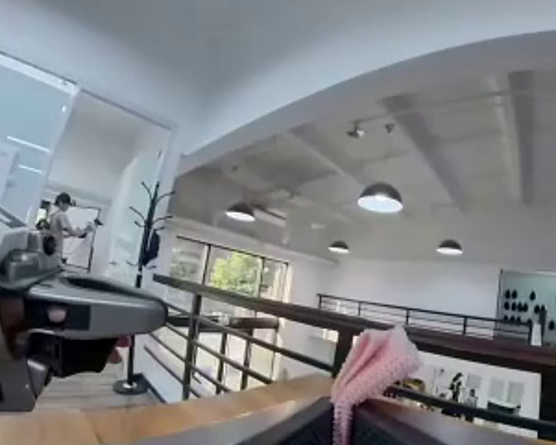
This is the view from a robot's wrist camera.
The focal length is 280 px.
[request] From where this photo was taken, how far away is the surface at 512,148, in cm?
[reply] It's about 304.8 centimeters away.
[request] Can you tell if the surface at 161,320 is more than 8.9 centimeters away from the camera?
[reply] yes
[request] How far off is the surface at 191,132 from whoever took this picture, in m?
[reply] 2.746 meters or so.
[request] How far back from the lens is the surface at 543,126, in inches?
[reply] It's 97.2 inches away.
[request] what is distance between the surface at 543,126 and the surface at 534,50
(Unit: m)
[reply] My estimate is 2.884 meters.
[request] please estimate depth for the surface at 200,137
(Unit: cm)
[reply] Approximately 259.3 centimeters.
